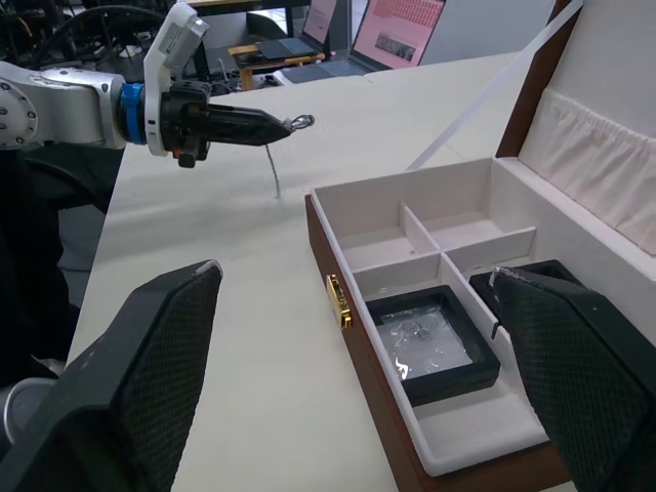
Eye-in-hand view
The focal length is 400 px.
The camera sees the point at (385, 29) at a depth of 109.5 cm.
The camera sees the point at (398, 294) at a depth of 27.3 cm.
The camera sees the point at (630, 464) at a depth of 6.1 cm.
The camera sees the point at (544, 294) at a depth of 8.1 cm.
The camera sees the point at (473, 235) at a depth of 34.2 cm.
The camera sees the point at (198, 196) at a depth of 43.2 cm.
